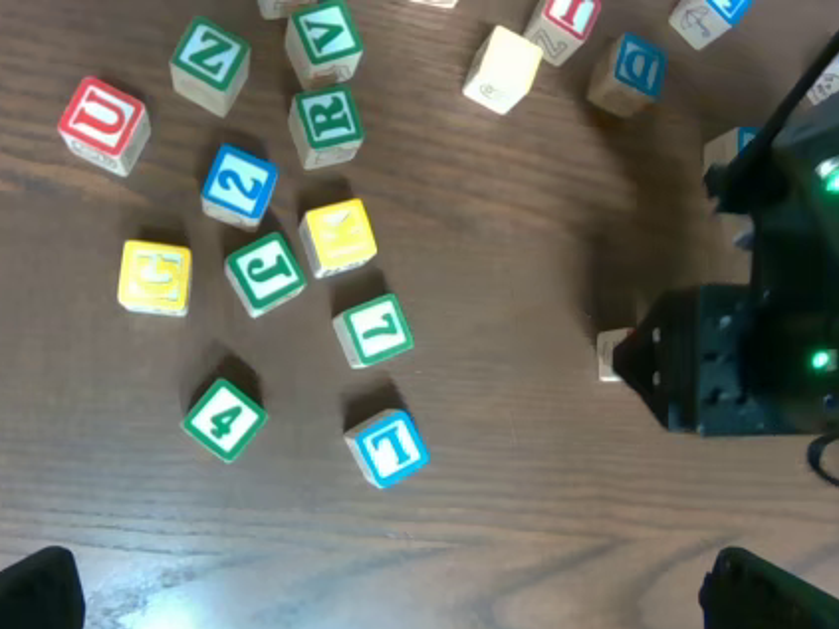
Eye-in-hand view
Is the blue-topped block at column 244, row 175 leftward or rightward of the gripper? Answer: Left
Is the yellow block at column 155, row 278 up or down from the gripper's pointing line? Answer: Down
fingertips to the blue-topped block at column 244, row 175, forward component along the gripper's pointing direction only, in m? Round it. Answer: ~0.25 meters
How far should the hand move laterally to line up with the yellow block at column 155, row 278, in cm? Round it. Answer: Left by 11 centimeters
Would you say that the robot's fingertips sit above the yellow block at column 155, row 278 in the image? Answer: No
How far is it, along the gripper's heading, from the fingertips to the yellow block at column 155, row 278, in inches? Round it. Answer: ~9 inches
